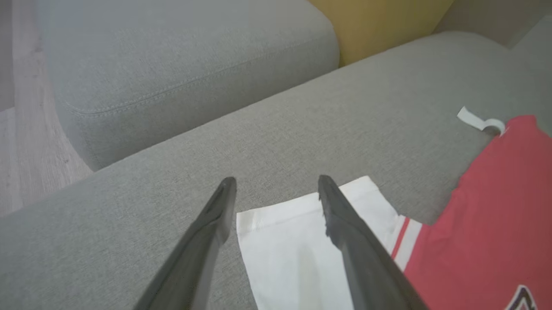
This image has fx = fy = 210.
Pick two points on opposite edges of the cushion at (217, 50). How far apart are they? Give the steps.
True size ≈ 52.3 cm
Edge pixels: (53, 88), (330, 24)
Apparent size = sqrt((330 - 53)^2 + (88 - 24)^2) = 284 px
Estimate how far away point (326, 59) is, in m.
0.467
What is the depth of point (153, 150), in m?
0.246
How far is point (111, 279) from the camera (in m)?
0.155
